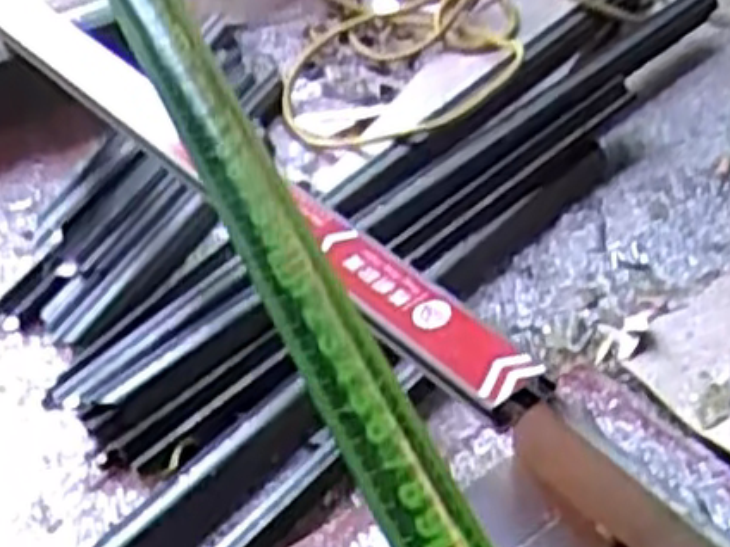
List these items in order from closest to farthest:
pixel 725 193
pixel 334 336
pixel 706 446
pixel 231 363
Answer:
1. pixel 334 336
2. pixel 706 446
3. pixel 231 363
4. pixel 725 193

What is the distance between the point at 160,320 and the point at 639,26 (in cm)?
54.3

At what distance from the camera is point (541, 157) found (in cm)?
96.7

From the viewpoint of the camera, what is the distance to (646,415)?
0.78m

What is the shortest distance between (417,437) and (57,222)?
2.436 feet

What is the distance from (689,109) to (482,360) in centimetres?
49.9

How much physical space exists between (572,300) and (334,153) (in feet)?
0.86

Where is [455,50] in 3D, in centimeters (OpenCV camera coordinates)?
(8.6, -21.2, 109.0)

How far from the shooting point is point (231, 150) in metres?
0.35

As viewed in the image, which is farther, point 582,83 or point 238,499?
point 582,83

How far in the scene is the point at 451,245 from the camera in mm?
908

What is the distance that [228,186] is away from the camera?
35.1cm

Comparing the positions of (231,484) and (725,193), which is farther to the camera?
(725,193)

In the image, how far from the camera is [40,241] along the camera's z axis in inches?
38.14

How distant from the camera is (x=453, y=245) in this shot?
0.91 m

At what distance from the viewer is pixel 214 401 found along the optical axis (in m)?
0.83

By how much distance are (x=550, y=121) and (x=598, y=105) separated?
0.05m

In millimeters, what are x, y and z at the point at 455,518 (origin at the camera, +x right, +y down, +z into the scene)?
(22, 59, 272)

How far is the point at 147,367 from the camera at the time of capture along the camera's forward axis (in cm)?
83.6

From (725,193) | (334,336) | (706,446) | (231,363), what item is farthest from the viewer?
(725,193)

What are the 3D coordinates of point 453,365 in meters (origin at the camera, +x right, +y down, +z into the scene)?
(0.049, 0.051, 0.628)

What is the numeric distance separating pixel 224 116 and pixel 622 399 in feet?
1.65

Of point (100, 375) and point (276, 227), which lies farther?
point (100, 375)
